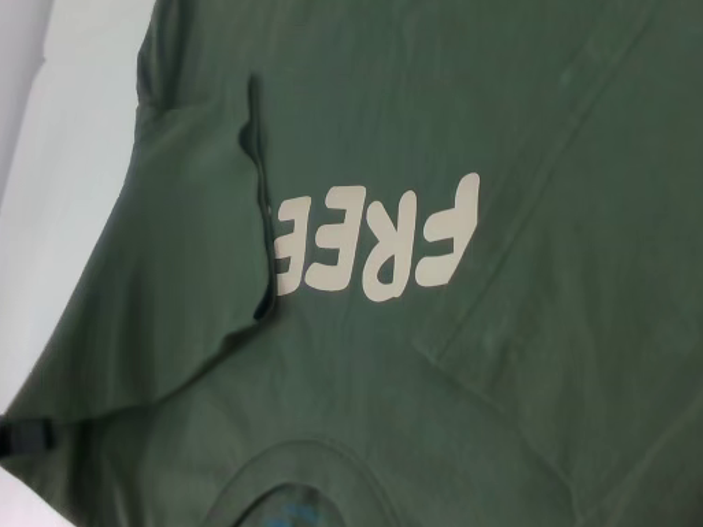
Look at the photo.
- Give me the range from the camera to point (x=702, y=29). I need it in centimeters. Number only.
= 27.5
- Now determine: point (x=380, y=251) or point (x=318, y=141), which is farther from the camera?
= point (x=318, y=141)
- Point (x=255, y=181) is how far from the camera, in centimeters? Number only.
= 47.3
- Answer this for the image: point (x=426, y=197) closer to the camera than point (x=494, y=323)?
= no
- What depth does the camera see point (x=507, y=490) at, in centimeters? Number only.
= 29.0
